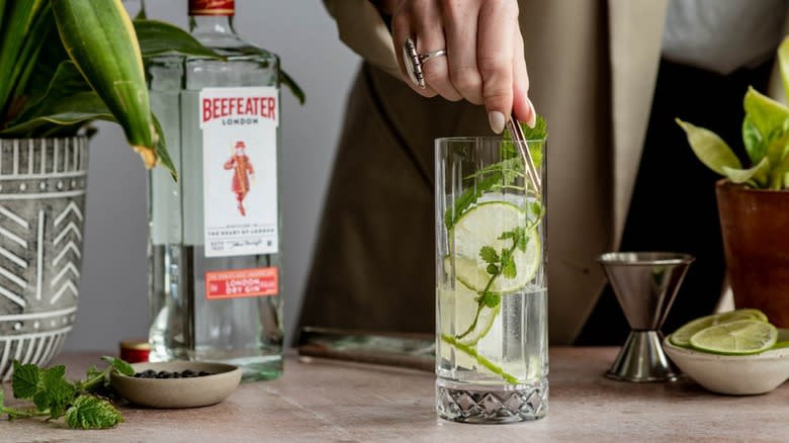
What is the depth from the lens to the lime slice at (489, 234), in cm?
114.8
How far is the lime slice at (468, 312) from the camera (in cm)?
115.8
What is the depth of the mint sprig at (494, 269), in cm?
114.4
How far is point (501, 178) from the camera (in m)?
1.149
